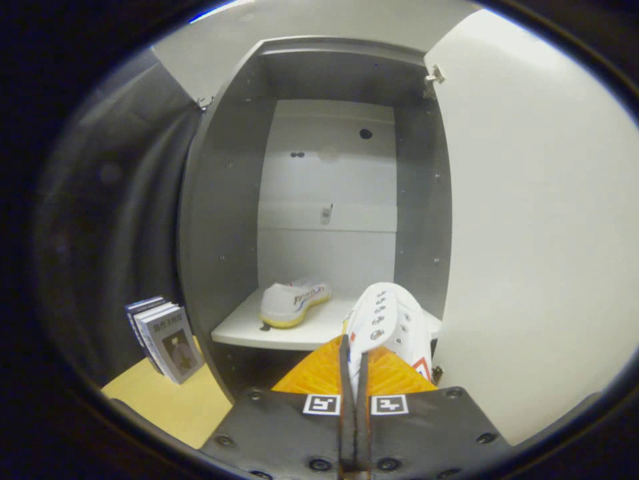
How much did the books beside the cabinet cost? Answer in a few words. Can't tell from the photo.
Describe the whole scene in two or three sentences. A gripper with orange fingers and black-and-white markers reaches toward an open cabinet with a dark grey frame and a pale interior. White shoes are at the cabinet, one resting inside and another by the gripper's fingers. To the left, a few books stand upright on a yellow surface in front of dark fabric.
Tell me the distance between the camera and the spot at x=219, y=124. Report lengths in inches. about 9.7 inches
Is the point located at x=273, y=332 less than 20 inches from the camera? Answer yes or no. yes
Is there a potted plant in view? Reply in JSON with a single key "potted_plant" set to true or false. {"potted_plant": false}
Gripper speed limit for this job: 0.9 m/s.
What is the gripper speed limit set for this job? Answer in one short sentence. The gripper speed limit is 0.9 m/s.
